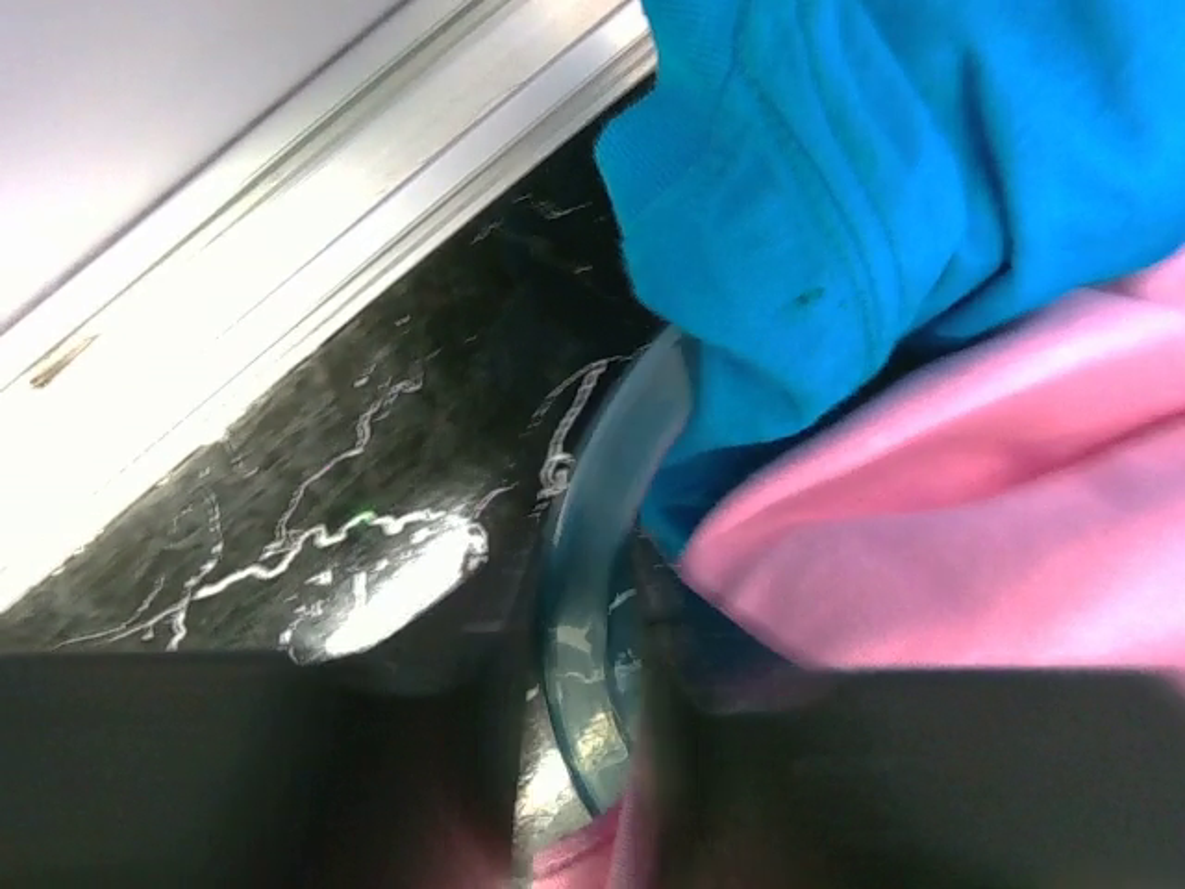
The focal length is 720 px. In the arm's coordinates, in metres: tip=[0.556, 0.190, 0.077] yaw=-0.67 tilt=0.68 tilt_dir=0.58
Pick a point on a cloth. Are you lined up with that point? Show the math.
Cloth: at (845, 180)
Where the gripper would land if lowered straight down: (586, 544)
Error right in the image ≈ 0.034 m
Error up in the image ≈ 0.069 m
Image right, in the arm's axes = (cos(yaw), sin(yaw)) = (cos(-0.67), sin(-0.67)) = (0.784, -0.621)
Image up, in the arm's axes = (-sin(yaw), cos(yaw)) = (0.621, 0.784)
Move = error right · image right + error up · image up = 0.034 · (0.784, -0.621) + 0.069 · (0.621, 0.784) = (0.070, 0.033) m
New position = tip + move = (0.556, 0.190) + (0.070, 0.033) = (0.626, 0.223) m
Length of the move = √(0.070² + 0.033²) = 0.077 m
Lined up (within 0.02 m)? 0.077 ≥ 0.02, so no
